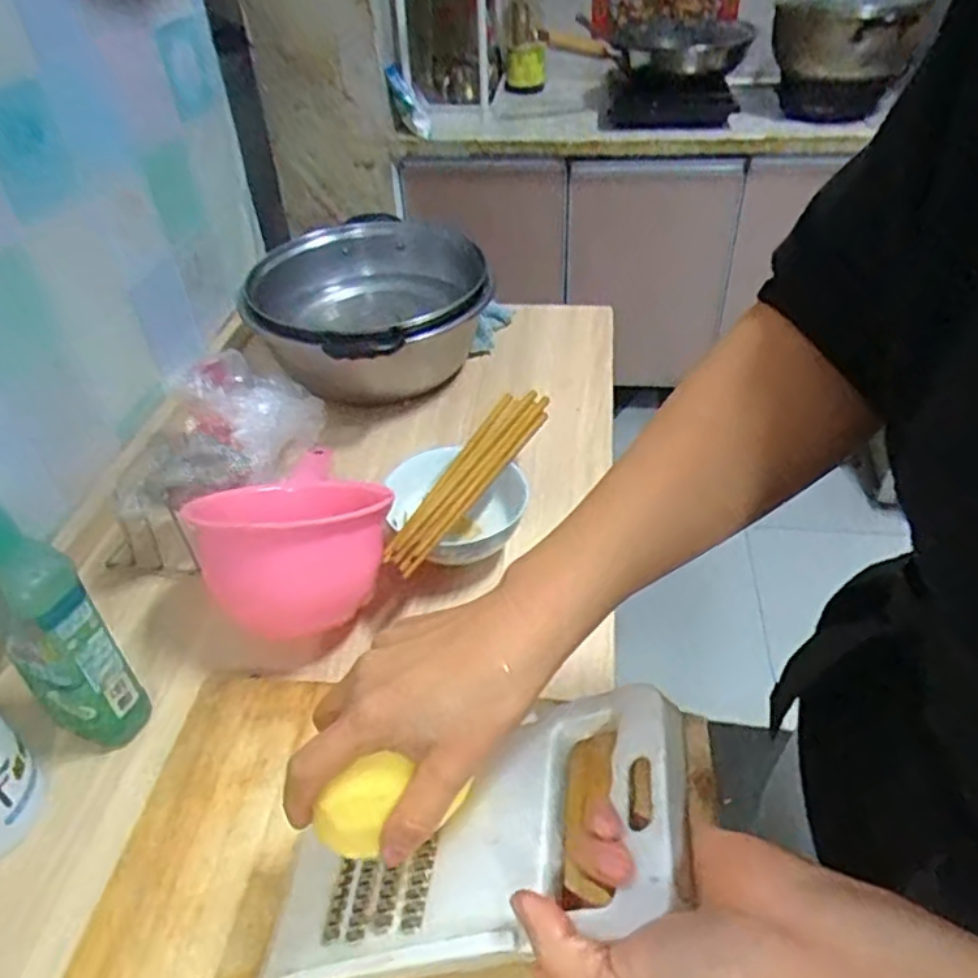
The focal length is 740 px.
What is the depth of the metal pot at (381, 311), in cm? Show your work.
Edge pixels: (237, 298), (490, 298)
Physical size: about 30.1 cm
Size in pixels = 490 - 237 = 253 px
Distance = focal length * physical size / size in pixels = 740 * 30.1 / 253 = 88.0 cm
